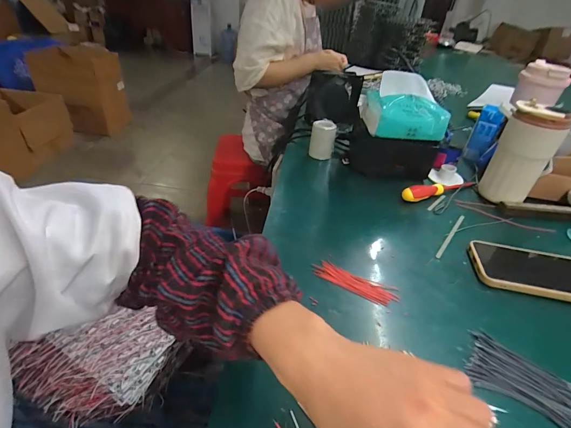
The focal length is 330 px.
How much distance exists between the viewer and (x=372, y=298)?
0.37 meters

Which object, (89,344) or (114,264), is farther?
(89,344)

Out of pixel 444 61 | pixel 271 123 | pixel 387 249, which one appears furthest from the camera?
pixel 444 61

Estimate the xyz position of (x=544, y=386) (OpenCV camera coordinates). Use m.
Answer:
(0.240, 0.160, 0.301)

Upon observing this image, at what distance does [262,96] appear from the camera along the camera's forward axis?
1.07m

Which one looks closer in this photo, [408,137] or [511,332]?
[511,332]

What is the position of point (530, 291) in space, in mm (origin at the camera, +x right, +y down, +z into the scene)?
(298, 95, 396)

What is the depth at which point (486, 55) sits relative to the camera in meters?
2.08

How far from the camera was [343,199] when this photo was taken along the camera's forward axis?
535 millimetres

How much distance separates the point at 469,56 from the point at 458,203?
81.28 inches

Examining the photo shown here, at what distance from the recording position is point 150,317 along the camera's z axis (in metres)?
0.63

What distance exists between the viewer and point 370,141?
1.837 ft

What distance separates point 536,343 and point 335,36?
1586 millimetres

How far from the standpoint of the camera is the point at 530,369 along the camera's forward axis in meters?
0.32

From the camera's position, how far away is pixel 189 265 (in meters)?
0.27

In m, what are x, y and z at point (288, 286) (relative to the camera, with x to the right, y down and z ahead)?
(0.002, 0.058, 0.260)

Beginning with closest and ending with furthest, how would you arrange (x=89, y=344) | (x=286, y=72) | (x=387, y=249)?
(x=387, y=249), (x=89, y=344), (x=286, y=72)

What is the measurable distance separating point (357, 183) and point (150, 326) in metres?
0.47

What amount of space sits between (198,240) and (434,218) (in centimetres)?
38.8

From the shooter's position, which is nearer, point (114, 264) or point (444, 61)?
point (114, 264)

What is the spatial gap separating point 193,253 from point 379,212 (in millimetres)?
328

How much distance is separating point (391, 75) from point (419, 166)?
0.17 m

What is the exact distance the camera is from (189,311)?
25.0cm
